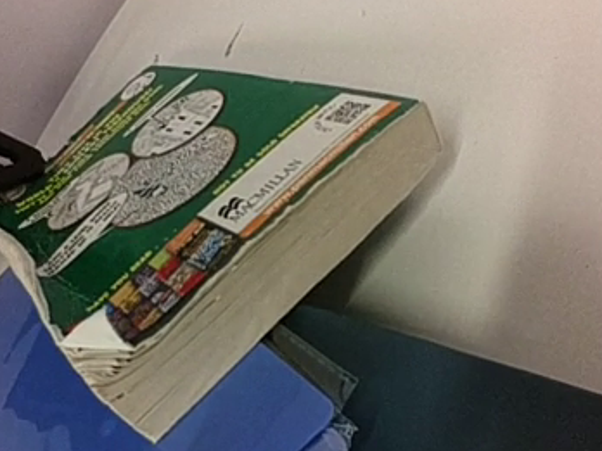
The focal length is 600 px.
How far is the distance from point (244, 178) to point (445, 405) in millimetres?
92

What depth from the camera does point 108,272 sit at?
0.575 feet

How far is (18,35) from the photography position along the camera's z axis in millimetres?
398

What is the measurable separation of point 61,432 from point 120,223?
73 millimetres

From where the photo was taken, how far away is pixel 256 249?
0.16 meters

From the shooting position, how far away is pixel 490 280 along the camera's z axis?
0.625 ft

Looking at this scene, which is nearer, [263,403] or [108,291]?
[263,403]

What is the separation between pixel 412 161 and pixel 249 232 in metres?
0.06

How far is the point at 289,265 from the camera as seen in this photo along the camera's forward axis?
16.7 cm

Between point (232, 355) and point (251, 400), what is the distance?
1.6 centimetres

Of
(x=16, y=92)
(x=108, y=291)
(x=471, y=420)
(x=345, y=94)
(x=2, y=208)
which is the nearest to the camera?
(x=471, y=420)

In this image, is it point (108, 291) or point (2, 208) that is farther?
point (2, 208)

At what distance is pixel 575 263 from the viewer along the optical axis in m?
0.18

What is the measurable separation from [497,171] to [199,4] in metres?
0.25

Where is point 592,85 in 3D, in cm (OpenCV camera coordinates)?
(11.2, -5.6, 20.8)

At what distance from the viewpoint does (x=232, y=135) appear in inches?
8.33

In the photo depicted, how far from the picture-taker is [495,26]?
0.25 metres

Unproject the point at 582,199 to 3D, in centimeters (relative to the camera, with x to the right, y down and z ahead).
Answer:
(9.6, -1.1, 18.9)

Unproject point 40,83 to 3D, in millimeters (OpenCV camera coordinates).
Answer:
(-196, -112, 419)

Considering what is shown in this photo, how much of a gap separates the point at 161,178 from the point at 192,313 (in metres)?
0.07

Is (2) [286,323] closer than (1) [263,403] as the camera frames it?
No

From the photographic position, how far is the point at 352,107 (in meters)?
0.20

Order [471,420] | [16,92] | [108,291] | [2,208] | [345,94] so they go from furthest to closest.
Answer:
[16,92]
[2,208]
[345,94]
[108,291]
[471,420]
